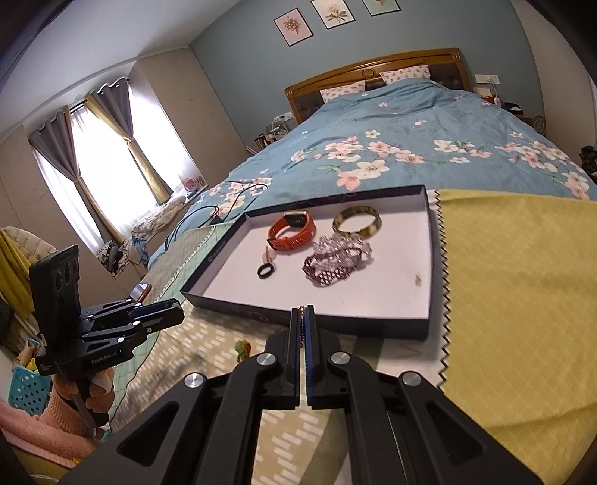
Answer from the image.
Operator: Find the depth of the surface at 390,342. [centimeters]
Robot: 16.0
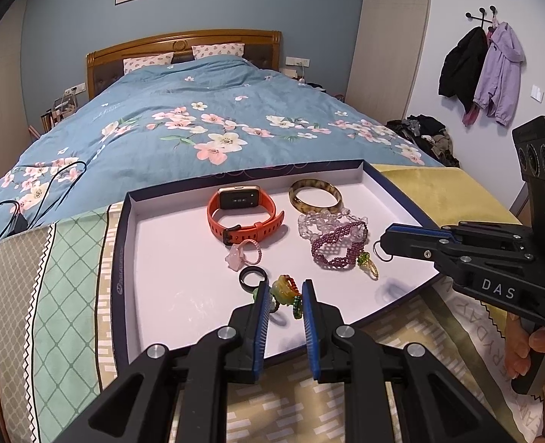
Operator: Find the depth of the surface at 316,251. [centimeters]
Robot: 20.1
